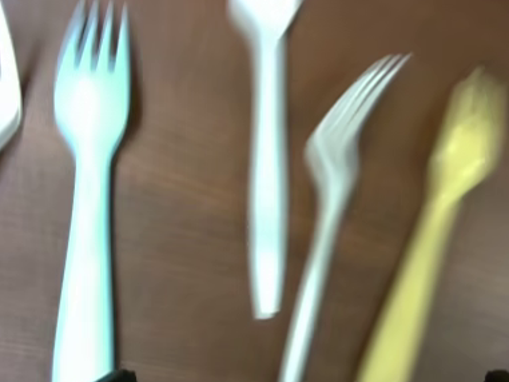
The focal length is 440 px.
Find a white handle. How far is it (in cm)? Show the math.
Pixel: (267, 176)
Endpoints: (267, 39), (267, 317)
Span in pixels = 317 - 39 = 278 px
Real span ≈ 11.8 cm
Depth = focal length × real span / span in pixels = 440 × 11.8 / 278 = 18.7 cm
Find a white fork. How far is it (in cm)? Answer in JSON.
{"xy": [333, 143], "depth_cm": 19.0}
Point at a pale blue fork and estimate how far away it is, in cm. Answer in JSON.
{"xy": [92, 78], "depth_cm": 15.8}
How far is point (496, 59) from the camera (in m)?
0.209
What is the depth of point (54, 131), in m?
0.166
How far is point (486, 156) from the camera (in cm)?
20.1
